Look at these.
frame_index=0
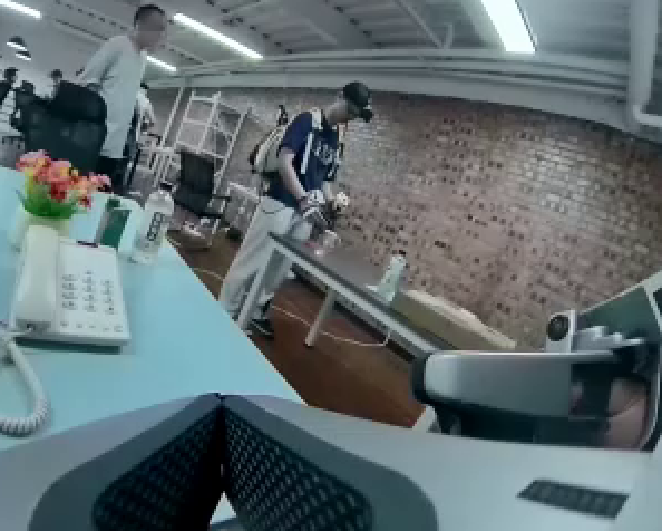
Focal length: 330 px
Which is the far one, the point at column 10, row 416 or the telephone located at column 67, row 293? the telephone located at column 67, row 293
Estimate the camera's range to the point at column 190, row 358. 0.47 metres
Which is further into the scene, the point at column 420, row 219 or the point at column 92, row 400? the point at column 420, row 219
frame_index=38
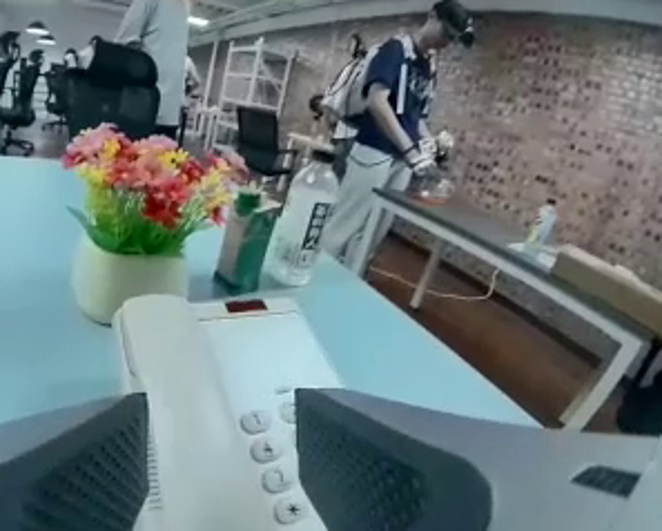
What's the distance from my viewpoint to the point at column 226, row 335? 0.24 metres
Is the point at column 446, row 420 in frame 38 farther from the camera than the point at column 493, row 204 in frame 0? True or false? false
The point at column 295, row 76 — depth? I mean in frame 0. 3.94 metres
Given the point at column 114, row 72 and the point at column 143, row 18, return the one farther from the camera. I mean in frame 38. the point at column 143, row 18
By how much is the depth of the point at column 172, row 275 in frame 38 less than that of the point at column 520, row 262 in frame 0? 2.42 metres
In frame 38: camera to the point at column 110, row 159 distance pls 0.22 metres
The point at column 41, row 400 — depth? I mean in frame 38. 0.18 metres
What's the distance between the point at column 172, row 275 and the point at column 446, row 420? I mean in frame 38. 0.28 metres
